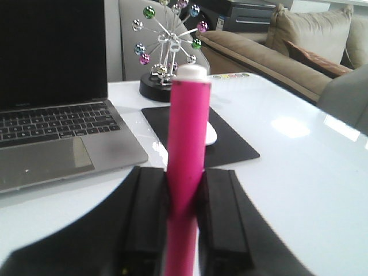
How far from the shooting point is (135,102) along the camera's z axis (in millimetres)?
613

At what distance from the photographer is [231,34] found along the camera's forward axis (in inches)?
62.99

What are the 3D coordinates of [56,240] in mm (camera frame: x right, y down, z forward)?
(-31, 28, 68)

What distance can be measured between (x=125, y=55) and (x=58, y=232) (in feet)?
2.768

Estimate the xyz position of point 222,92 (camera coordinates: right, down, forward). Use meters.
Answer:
(0.100, -0.086, 0.739)

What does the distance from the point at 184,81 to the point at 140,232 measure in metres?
0.049

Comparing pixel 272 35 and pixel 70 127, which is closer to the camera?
pixel 70 127

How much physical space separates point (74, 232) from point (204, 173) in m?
0.052

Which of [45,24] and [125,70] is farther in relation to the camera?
[125,70]

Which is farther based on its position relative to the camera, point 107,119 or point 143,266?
point 107,119

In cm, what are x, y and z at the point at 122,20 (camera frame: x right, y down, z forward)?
(-18.4, -31.0, 84.4)

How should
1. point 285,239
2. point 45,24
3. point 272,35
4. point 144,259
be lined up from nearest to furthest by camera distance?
1. point 144,259
2. point 285,239
3. point 45,24
4. point 272,35

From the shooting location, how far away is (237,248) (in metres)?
0.073

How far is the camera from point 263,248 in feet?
0.239

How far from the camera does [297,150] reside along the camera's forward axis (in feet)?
1.811

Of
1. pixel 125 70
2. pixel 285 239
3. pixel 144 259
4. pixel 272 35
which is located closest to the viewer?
pixel 144 259

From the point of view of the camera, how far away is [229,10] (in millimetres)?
1770

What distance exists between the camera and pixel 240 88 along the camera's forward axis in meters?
0.782

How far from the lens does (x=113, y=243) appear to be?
0.069 m

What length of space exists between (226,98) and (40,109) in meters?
0.417

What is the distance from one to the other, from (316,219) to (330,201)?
56mm

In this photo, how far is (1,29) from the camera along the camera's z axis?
1.476ft

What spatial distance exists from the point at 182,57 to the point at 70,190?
581 millimetres
